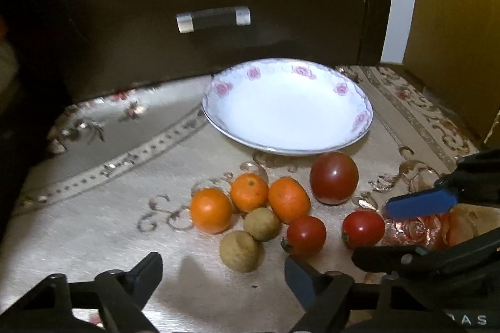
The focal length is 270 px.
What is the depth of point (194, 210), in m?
0.189
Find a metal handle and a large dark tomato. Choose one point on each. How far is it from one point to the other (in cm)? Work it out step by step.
Metal handle: pixel (214, 20), depth ≈ 27.1 cm
Large dark tomato: pixel (334, 178), depth ≈ 18.7 cm
Offset in the image plane ≈ 21.8 cm
Depth offset = 27.1 - 18.7 = 8.4 cm
Straight-line distance = sqrt(offset in the image plane^2 + depth offset^2) = sqrt(21.8^2 + 8.4^2) = 23.4 cm
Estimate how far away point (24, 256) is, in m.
0.194
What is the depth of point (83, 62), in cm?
29.6
